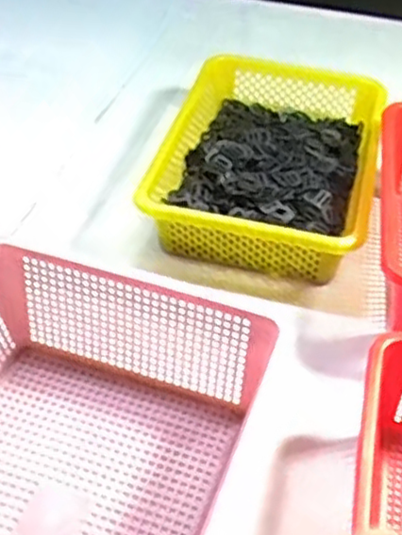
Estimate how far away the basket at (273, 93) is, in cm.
90.3
